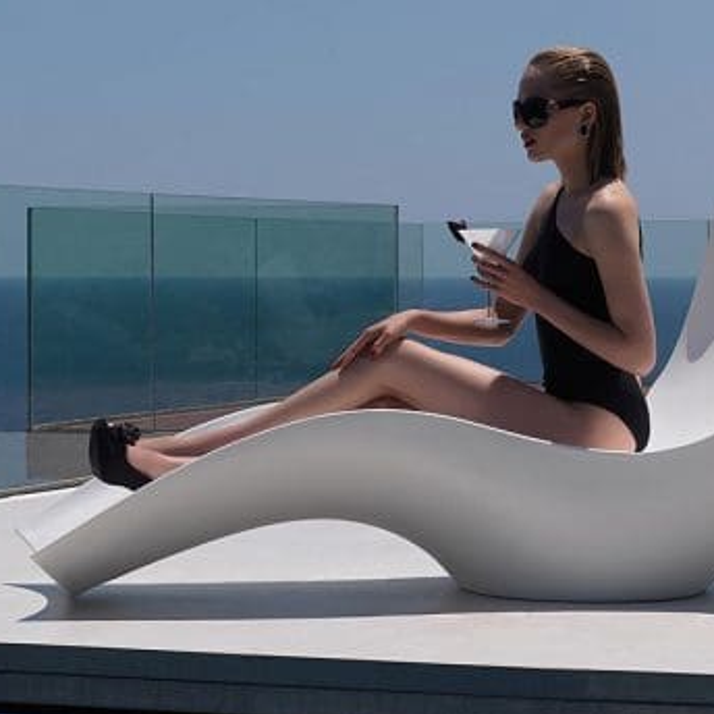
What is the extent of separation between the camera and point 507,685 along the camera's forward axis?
5.05 metres

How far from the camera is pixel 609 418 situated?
6086 millimetres

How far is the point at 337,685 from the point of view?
5156mm

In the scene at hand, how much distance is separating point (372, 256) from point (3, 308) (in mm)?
3187

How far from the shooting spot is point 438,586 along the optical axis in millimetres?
6492

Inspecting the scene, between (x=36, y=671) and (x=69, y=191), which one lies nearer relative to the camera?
(x=36, y=671)

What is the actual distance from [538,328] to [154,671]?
4.99 ft

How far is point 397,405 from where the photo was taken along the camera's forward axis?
6155 millimetres

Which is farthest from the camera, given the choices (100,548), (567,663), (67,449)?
(67,449)

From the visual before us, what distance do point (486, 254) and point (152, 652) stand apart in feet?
4.38

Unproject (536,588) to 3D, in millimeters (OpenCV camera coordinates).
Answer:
(456, 587, 6159)

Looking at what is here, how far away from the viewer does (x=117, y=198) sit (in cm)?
1137

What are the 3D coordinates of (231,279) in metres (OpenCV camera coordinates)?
(-0.63, -0.39, 12.23)

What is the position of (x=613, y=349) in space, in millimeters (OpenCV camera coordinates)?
(629, -18, 5967)

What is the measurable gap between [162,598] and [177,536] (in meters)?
0.29

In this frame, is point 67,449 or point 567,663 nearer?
point 567,663

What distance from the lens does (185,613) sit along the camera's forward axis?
234 inches

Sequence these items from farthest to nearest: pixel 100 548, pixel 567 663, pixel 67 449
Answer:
1. pixel 67 449
2. pixel 100 548
3. pixel 567 663

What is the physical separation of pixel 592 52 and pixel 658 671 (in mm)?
1865

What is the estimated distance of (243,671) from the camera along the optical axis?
5223mm

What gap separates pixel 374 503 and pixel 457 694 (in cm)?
98

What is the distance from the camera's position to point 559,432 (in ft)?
20.0

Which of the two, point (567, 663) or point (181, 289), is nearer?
point (567, 663)
